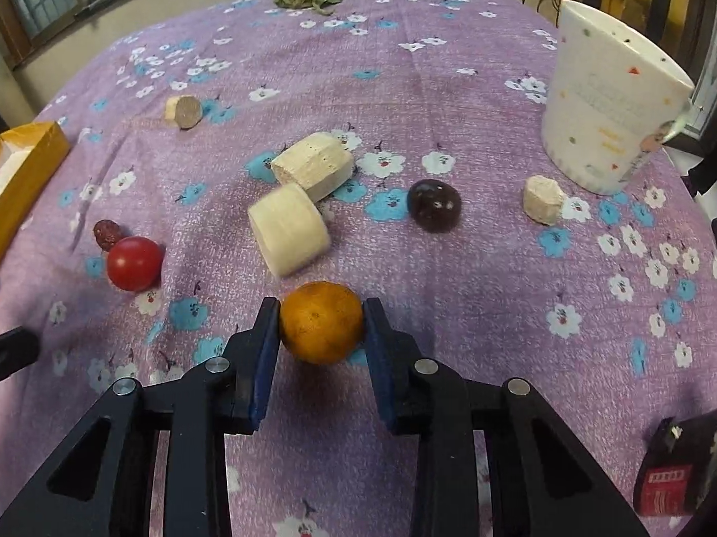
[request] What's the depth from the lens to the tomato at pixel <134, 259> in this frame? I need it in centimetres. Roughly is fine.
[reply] About 14 centimetres
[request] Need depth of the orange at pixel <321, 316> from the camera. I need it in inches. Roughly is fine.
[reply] About 4 inches
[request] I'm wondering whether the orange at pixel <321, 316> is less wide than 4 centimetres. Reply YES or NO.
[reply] YES
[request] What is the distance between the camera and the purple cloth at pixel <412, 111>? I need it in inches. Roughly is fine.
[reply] About 8 inches
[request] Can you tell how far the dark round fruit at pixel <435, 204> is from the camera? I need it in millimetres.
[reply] About 139 millimetres
